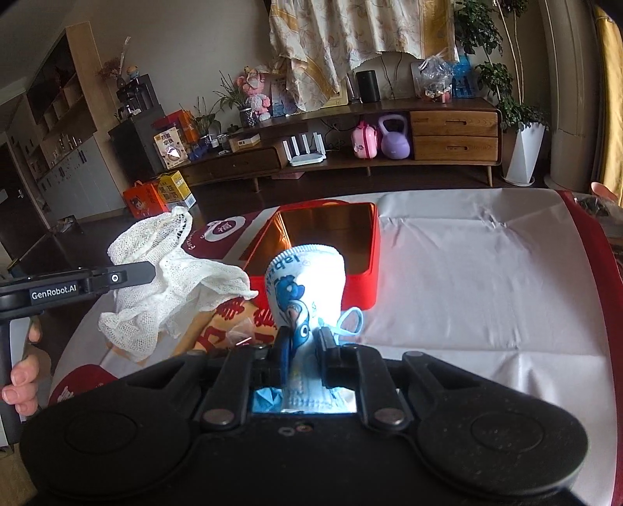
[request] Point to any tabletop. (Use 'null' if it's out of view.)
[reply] (467,273)
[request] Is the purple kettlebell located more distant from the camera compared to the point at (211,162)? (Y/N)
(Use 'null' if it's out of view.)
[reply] N.
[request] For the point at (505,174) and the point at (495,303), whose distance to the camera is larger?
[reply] My answer is the point at (505,174).
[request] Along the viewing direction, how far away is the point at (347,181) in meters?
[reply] About 1.78 m.
